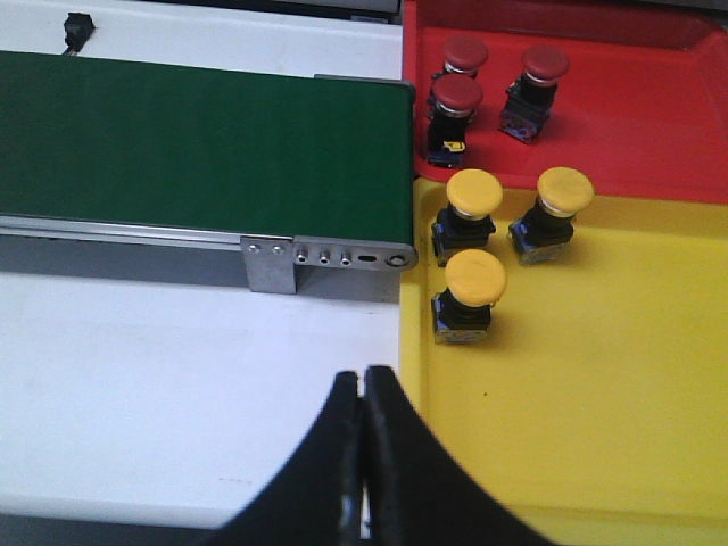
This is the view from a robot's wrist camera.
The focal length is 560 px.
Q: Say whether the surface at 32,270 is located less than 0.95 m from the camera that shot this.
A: Yes
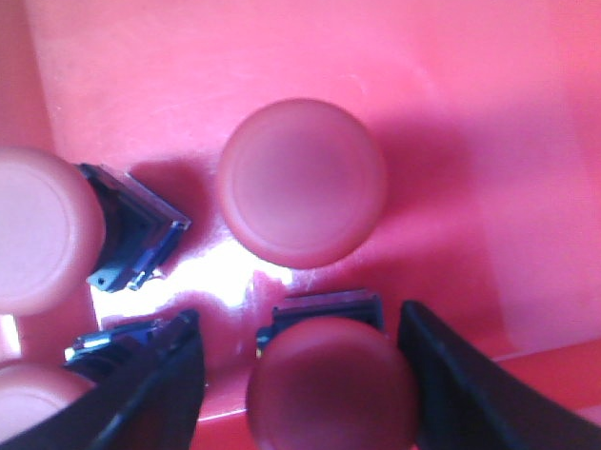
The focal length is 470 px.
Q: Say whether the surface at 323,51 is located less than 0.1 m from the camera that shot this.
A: No
